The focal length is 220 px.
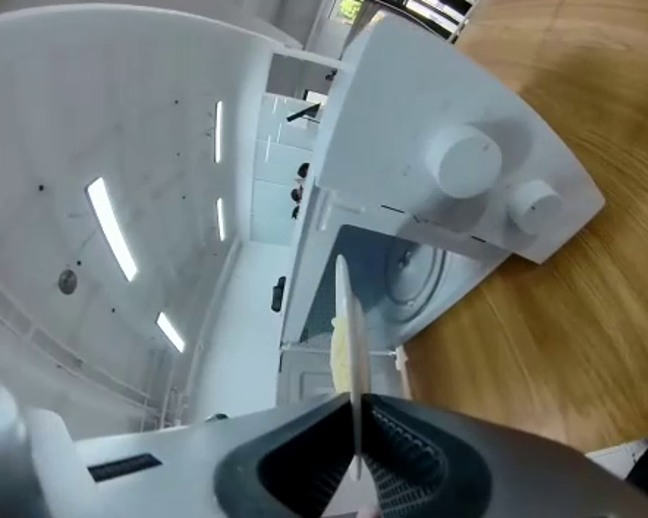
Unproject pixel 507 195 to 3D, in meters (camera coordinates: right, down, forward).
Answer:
(0.120, -0.047, 0.116)

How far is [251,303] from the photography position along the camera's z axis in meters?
5.188

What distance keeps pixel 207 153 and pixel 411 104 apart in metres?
5.521

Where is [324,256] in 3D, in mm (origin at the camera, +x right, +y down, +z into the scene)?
(1, -3, 215)

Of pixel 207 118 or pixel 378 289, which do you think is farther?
pixel 207 118

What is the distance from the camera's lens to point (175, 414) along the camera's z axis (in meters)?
3.225

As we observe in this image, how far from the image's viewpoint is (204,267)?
5.387 m

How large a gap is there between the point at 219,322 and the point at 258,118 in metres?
4.455

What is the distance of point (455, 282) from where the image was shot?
0.259 m

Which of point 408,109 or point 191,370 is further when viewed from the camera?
point 191,370

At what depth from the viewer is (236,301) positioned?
514.2cm

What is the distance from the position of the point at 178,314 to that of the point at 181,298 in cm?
36.3

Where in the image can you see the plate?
(354, 333)

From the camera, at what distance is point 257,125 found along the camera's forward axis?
4462 millimetres

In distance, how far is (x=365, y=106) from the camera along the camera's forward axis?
9.4 centimetres

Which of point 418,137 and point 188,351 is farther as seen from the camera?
point 188,351

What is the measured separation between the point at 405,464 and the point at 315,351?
0.337m

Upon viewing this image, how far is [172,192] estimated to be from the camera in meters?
3.763
